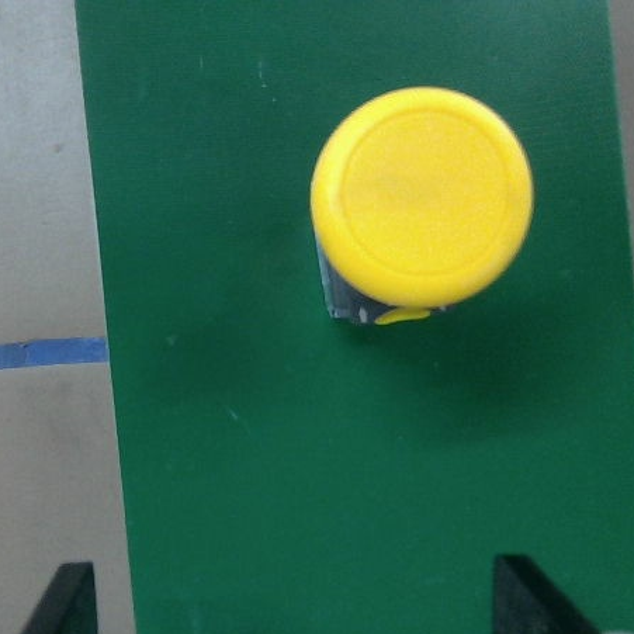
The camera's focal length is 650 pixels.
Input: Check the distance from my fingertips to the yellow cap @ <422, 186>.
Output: approximately 9.6 centimeters
